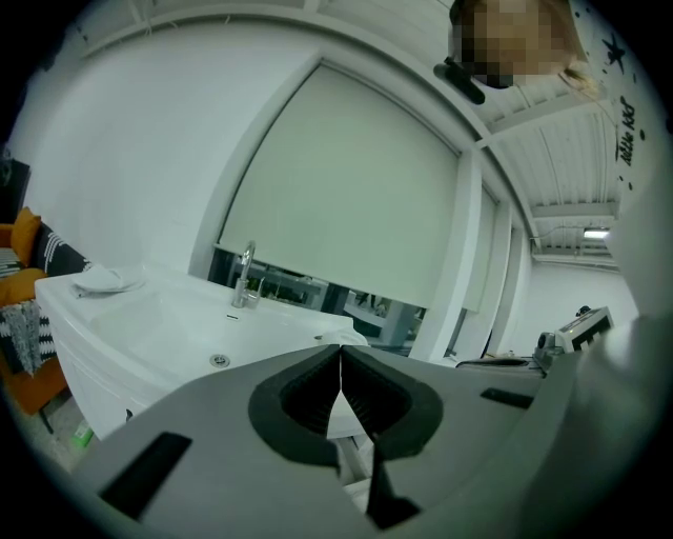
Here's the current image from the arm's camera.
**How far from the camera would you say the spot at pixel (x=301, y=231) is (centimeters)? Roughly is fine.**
about 80 centimeters

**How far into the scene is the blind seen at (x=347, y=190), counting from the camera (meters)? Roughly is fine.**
about 0.85 meters

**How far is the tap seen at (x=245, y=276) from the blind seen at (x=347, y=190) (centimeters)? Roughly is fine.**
about 70 centimeters

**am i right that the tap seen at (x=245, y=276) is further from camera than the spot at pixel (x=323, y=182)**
no

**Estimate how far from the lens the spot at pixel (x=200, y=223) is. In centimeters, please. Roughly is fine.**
about 50 centimeters

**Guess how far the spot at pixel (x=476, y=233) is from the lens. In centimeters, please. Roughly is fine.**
about 112 centimeters

